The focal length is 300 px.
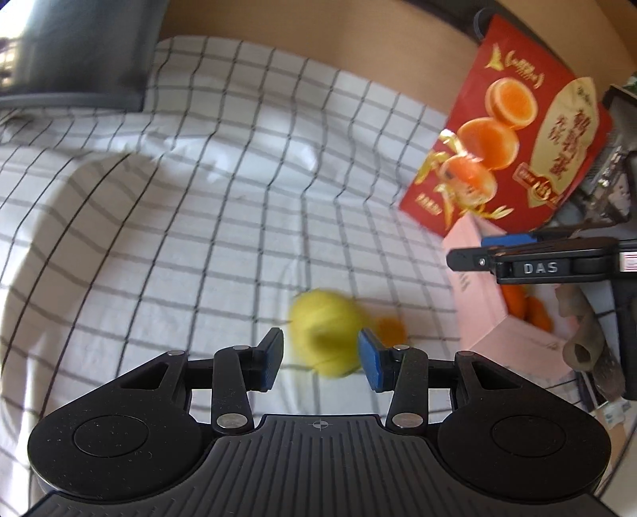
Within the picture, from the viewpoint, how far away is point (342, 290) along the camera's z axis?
0.924 feet

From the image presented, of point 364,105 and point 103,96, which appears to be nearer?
point 103,96

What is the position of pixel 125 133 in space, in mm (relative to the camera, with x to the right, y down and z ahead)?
(-245, -165, 293)

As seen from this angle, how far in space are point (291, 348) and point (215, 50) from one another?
376mm

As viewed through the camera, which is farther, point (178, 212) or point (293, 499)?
point (178, 212)

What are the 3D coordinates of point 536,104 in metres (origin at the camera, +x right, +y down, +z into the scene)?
(0.294, -0.214, 0.279)

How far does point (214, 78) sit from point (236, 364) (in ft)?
1.16

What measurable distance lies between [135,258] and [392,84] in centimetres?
39.0

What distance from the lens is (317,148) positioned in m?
0.36

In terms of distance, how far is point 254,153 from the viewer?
13.12 inches

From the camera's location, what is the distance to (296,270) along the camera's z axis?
0.919 ft

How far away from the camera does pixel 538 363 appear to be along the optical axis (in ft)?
0.89

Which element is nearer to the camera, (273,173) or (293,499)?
(293,499)

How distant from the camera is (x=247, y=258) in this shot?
27.0 cm

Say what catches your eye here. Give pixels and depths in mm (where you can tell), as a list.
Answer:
- yellow-green fruit (325, 334)
- checked cloth (199, 199): 305 mm
- pink box (514, 330): 242 mm
- small orange (390, 328)

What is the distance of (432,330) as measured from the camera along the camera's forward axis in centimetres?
28.5

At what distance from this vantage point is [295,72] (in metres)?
0.34

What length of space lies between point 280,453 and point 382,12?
17.78 inches
